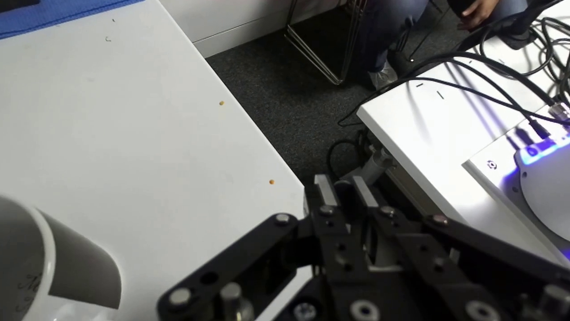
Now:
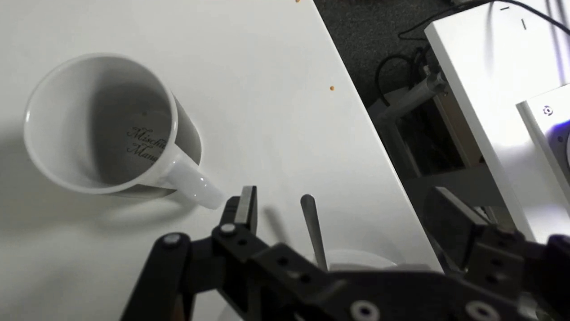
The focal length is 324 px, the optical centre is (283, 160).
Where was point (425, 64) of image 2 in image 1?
[369, 143]
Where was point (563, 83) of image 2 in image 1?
[494, 138]
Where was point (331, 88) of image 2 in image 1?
[271, 182]
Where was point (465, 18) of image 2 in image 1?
[388, 98]
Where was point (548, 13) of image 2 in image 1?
[456, 82]
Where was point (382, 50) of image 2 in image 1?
[329, 139]
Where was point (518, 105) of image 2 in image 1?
[463, 164]
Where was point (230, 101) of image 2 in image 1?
[157, 219]
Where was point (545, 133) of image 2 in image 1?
[498, 186]
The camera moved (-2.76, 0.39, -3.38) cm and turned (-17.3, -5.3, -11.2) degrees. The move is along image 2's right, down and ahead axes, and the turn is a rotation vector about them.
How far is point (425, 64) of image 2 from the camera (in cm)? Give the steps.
Match in image 1: (369, 143)
Lens distortion: small
Corrected for the turn = (369, 143) rotated by (17.3, 5.3, 11.2) degrees = (420, 61)
Disparity in x = 420 - 425 = -5 px, too small to triangulate
Depth by eye ≈ 90.4 cm
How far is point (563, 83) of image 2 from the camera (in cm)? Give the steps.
Match in image 1: (494, 138)
Lens distortion: small
Corrected for the turn = (494, 138) rotated by (17.3, 5.3, 11.2) degrees = (562, 81)
Disparity in y = 81 - 83 = -2 px, too small to triangulate
Depth by eye ≈ 52.7 cm
